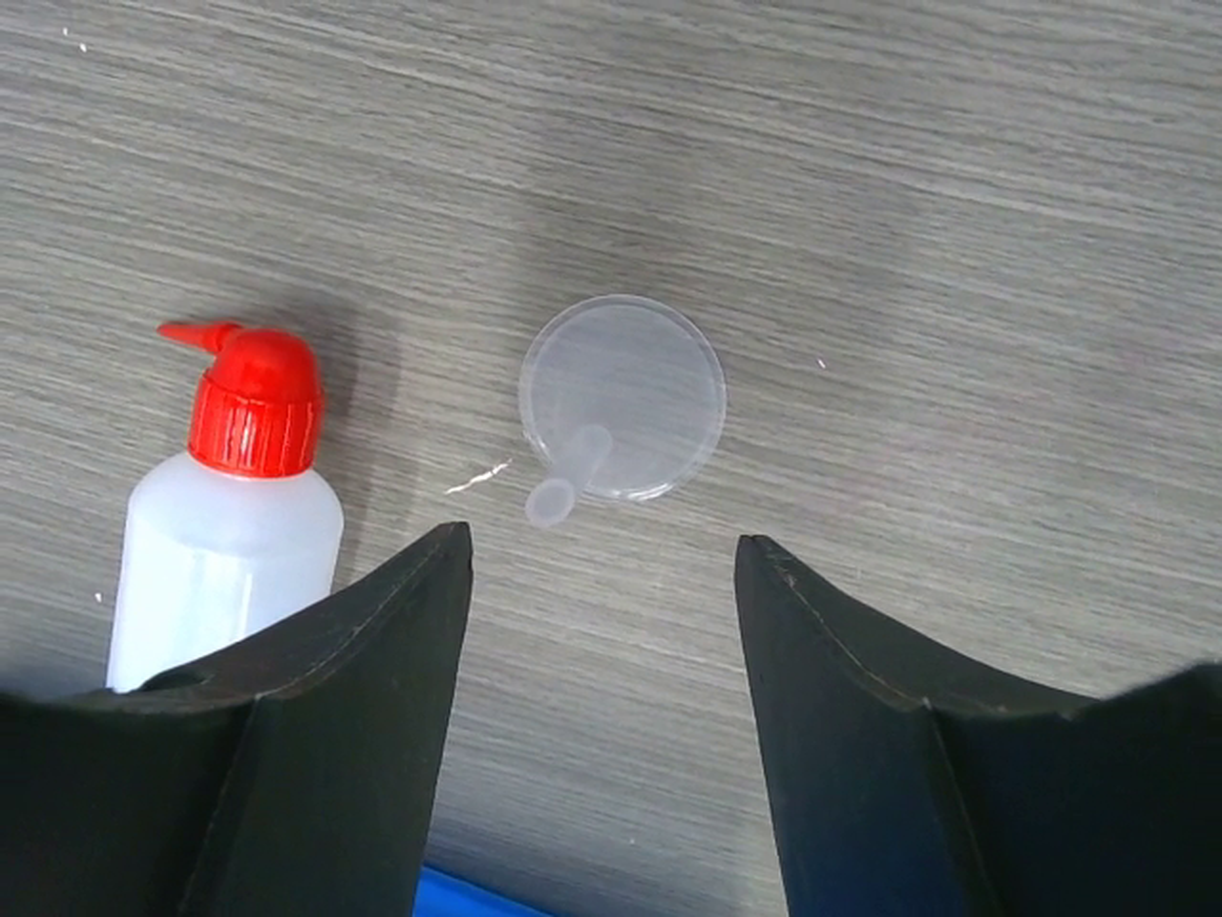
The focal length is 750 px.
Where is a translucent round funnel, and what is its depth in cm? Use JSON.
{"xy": [621, 392], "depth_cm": 22.9}
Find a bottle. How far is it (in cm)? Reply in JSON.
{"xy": [235, 526], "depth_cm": 20.4}
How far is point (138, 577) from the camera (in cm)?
20.8
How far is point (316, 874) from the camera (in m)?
0.076
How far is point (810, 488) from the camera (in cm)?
22.9
